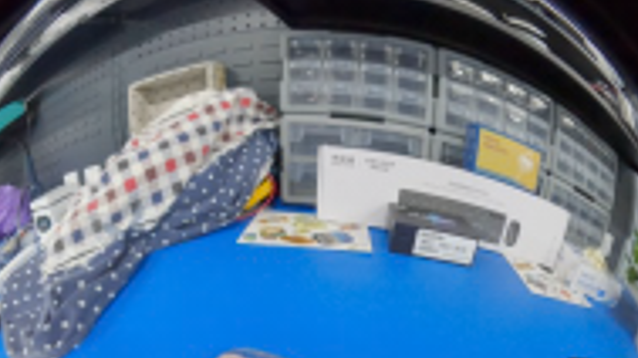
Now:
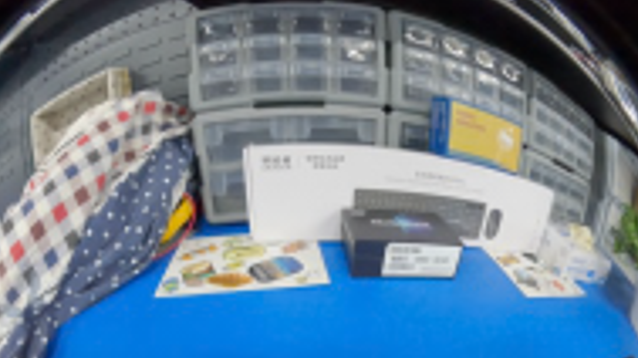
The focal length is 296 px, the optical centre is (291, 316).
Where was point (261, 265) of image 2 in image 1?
[322, 234]
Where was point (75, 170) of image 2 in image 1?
[186, 137]
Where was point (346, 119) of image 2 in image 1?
[399, 135]
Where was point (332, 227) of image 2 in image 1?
[380, 217]
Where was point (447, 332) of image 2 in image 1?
[455, 296]
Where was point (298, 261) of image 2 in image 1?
[351, 236]
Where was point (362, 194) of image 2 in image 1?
[406, 193]
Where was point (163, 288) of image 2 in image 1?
[244, 238]
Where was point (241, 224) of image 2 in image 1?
[309, 207]
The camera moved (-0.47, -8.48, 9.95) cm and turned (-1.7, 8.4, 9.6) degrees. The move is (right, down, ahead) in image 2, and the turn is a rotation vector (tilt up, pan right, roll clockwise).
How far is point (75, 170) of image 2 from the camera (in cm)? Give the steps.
In image 1: (186, 137)
Lens distortion: too large to triangulate
Estimated depth ≈ 25.8 cm
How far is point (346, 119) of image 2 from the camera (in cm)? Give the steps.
In image 1: (399, 135)
Lens distortion: too large to triangulate
Estimated depth ≈ 35.2 cm
